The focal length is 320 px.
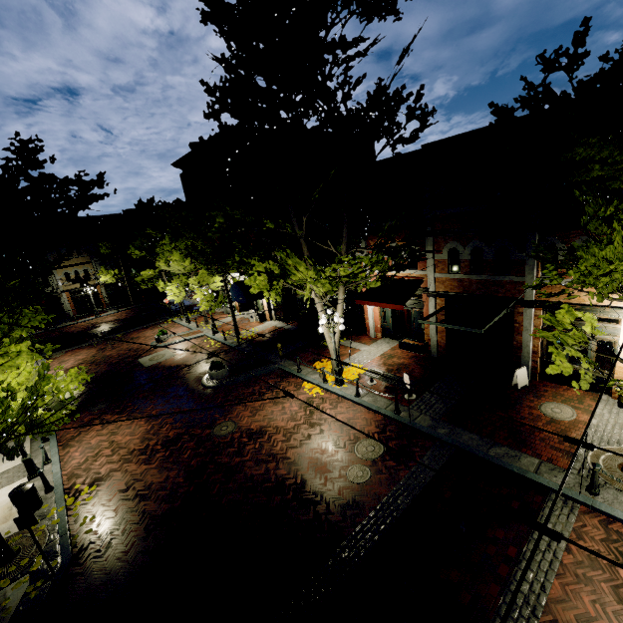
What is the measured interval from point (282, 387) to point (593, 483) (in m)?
11.5

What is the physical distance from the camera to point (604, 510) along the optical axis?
7.49 metres

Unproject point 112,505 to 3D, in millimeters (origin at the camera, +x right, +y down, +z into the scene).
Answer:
(-6327, 6182, 10200)

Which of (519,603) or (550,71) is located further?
(519,603)

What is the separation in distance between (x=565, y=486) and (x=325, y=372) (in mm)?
9043

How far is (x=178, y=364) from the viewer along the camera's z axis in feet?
67.2

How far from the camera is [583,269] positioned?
20.5 feet

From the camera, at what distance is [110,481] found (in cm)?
1125

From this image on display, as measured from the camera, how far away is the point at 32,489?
10.2 m

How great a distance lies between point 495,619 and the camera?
238 inches

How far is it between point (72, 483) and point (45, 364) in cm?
648

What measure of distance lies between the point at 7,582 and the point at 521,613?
39.1 ft

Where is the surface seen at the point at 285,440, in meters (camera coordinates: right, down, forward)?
(-0.95, 4.80, 11.92)

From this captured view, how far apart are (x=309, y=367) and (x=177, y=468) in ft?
25.5

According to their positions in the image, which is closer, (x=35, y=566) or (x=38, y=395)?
(x=38, y=395)

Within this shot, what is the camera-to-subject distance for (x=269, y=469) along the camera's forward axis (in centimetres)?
1062

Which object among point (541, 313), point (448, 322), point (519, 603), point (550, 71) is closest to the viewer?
point (550, 71)

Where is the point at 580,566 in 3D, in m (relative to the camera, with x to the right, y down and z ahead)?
(5.65, 5.35, 6.63)

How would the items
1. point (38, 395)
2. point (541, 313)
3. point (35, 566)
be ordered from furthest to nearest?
1. point (541, 313)
2. point (35, 566)
3. point (38, 395)

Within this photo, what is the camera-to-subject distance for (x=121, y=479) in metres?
11.3

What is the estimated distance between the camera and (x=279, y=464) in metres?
10.8

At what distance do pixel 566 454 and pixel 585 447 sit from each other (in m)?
7.93

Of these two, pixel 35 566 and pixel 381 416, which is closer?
pixel 35 566
